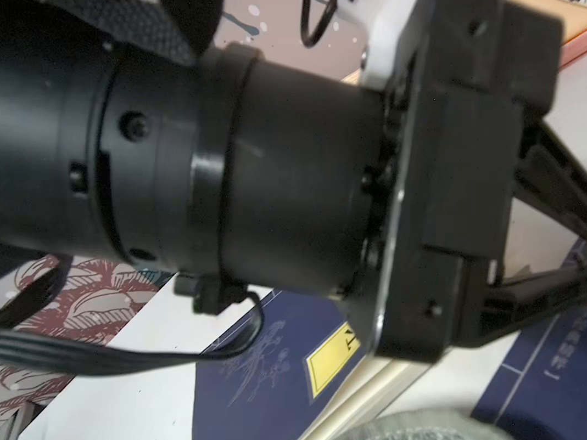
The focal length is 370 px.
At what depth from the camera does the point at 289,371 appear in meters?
0.187

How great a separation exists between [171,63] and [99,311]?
48.1cm

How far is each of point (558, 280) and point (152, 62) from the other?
10.3 cm

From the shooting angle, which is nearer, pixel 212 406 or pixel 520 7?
pixel 520 7

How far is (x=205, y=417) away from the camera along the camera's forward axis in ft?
0.732

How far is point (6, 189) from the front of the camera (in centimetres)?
8.0

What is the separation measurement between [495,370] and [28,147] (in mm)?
136

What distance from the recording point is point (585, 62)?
0.674ft

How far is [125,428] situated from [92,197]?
279 mm

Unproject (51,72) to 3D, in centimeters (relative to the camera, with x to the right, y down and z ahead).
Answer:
(-4.1, -2.3, 7.9)

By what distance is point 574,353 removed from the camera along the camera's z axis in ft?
0.324

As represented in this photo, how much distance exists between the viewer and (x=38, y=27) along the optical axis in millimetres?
81

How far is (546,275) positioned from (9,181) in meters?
0.120

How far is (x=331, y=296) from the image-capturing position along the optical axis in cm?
8.8

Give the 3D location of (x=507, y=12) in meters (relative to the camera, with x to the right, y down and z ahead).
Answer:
(0.042, -0.038, 0.073)

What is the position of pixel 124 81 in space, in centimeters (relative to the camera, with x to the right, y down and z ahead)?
(-3.0, -2.3, 7.9)

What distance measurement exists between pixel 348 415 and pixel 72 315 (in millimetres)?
439

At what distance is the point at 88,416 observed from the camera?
1.169 ft

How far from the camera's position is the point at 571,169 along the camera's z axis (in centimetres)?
8.5
